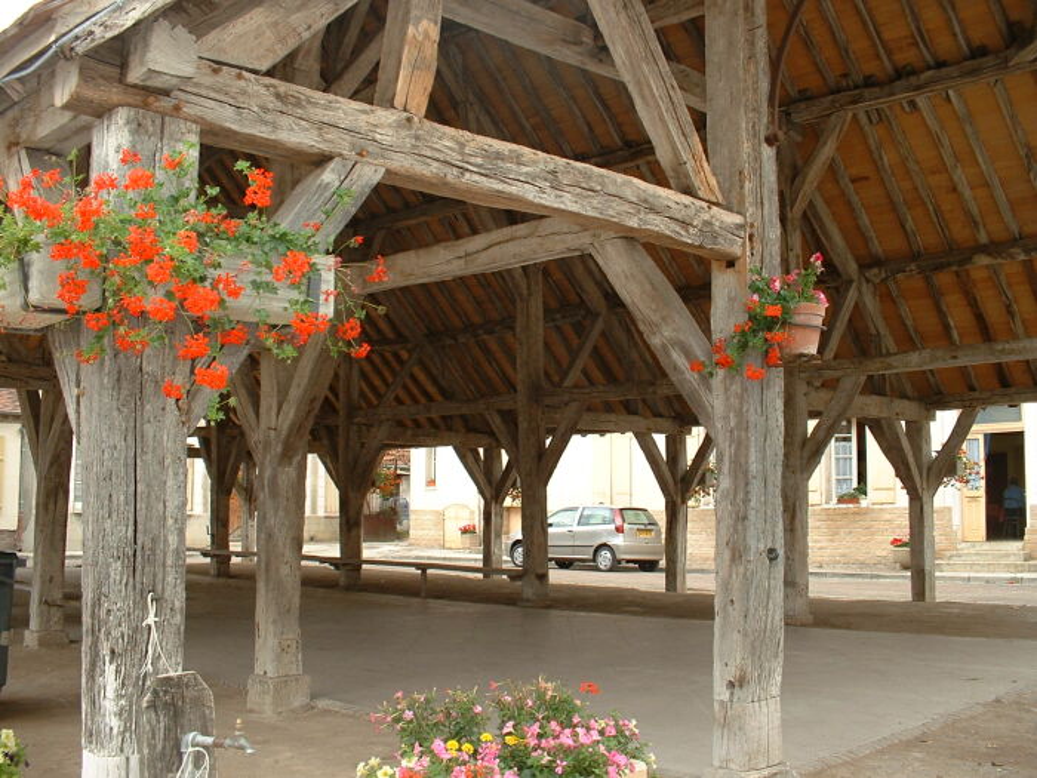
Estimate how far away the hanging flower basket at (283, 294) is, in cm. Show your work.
Edge pixels: (226, 302), (335, 296)
Actual size ≈ 33.9 cm
Apparent size = √((335 - 226)² + (302 - 296)²) = 109 px
Focal length ≈ 1170 px
Distance = focal length · actual size / apparent size = 1170 · 33.9 / 109 = 363.9 cm
